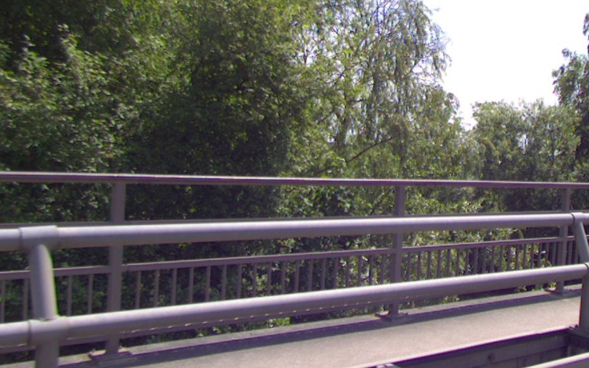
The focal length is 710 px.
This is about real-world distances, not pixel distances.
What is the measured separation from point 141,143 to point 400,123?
572cm

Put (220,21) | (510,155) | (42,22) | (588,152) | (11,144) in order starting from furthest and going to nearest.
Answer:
(588,152)
(510,155)
(42,22)
(220,21)
(11,144)

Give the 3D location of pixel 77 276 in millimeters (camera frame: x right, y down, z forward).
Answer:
(-2567, 1072, 9064)

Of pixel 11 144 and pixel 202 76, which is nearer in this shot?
pixel 11 144

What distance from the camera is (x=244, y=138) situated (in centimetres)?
1109

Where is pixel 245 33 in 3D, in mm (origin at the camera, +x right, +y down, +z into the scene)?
(-665, -2068, 10416)

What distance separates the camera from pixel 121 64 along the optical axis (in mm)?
10524

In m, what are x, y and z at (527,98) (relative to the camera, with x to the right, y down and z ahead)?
(13.60, -4.77, 40.19)

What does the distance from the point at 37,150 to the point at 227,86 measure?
2601mm

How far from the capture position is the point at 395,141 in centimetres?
1438

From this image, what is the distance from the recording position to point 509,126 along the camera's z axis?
40.7 meters

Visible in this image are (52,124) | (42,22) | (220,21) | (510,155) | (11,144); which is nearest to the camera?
(11,144)

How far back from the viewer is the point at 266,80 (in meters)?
10.5

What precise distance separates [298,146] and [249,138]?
1.46m

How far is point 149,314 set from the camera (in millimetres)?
9897

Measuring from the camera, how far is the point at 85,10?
10651 millimetres

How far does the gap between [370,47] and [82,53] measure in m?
5.66

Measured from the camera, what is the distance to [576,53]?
46318 mm

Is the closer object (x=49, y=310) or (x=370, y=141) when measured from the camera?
(x=49, y=310)

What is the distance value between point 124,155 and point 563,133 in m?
35.0

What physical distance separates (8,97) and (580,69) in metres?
43.3

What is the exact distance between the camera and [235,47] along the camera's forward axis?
9503 millimetres
